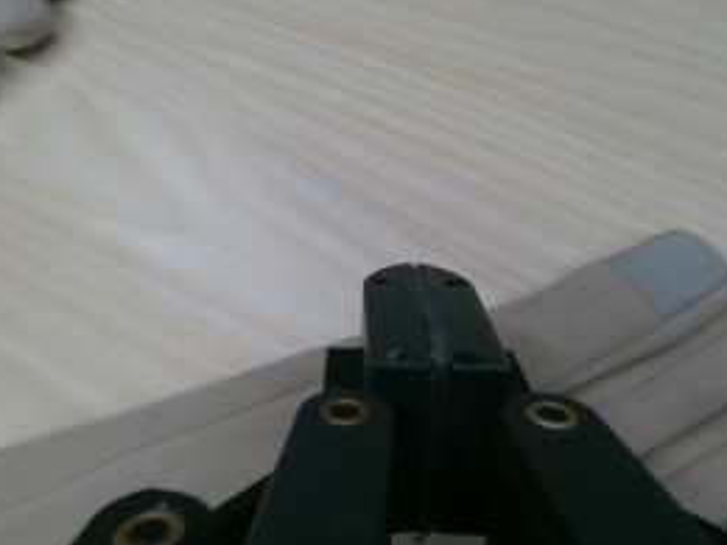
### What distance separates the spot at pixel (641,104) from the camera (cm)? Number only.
18.3

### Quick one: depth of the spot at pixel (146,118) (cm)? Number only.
18.0

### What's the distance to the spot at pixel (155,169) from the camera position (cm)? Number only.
17.1

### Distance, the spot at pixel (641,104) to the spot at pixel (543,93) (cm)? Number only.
2.9

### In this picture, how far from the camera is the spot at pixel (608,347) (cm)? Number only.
12.5

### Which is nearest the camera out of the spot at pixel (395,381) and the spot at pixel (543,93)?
spot at pixel (395,381)

